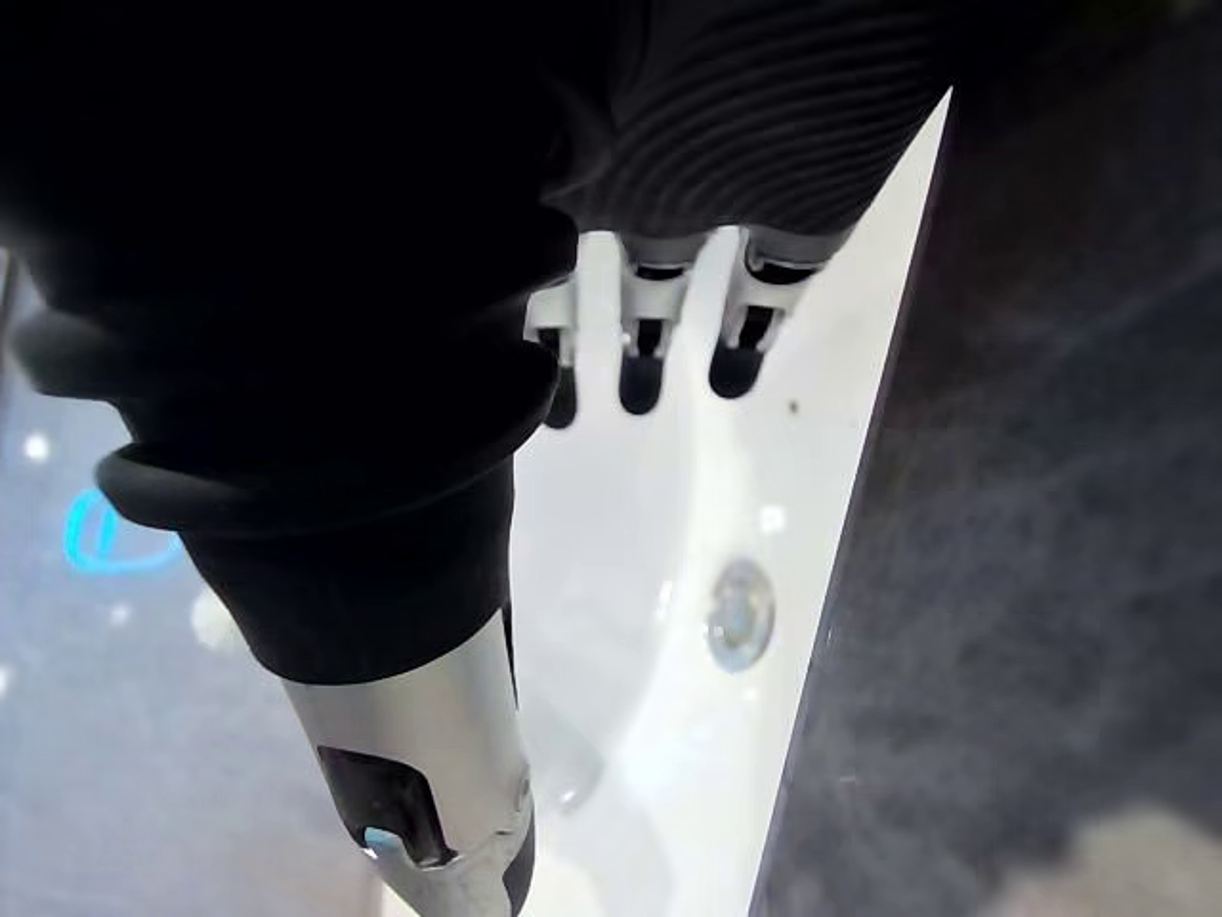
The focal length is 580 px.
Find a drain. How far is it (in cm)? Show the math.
Pixel: (736, 631)
Edges: (729, 668), (753, 564)
Size in pixels = sqrt((753 - 729)^2 + (668 - 564)^2) = 107 px
Real size: about 5.3 cm
Distance = focal length * real size / size in pixels = 580 * 5.3 / 107 = 28.7 cm
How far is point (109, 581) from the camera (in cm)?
38.7
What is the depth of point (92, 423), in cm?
37.9
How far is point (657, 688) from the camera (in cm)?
32.9
